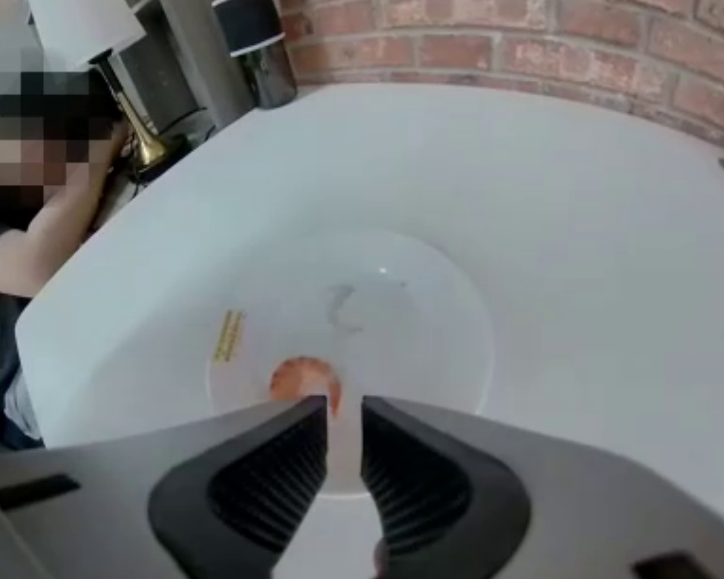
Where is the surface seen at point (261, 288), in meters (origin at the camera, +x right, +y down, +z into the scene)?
(-0.063, 0.000, 0.172)

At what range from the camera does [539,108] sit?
28.1 cm

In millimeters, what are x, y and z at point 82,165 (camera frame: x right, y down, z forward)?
(-465, -196, 320)

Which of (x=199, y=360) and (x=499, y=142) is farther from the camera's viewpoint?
(x=499, y=142)

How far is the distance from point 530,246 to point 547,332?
60 millimetres

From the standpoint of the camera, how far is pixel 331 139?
29.6 cm

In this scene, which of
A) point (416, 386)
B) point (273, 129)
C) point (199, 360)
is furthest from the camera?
point (273, 129)

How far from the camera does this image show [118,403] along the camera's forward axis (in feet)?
0.472

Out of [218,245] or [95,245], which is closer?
[218,245]

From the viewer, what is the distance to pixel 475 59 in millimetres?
308

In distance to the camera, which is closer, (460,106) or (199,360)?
(199,360)

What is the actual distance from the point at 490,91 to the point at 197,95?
667 millimetres

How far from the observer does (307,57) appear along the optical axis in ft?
1.325

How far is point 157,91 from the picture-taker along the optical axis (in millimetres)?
478

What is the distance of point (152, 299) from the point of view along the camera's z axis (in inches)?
7.55

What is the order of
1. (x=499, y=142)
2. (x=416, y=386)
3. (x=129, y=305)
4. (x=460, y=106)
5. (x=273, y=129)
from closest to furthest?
(x=416, y=386) → (x=129, y=305) → (x=499, y=142) → (x=460, y=106) → (x=273, y=129)

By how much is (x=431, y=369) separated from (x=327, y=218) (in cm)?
13.7

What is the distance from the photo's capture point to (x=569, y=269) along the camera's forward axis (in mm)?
158

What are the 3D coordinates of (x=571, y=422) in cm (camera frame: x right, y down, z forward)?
(9.7, 6.3, 11.3)

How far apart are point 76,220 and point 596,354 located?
1.898ft

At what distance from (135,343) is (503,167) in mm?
325

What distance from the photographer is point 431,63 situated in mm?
338

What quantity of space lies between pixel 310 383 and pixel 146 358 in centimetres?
12.8
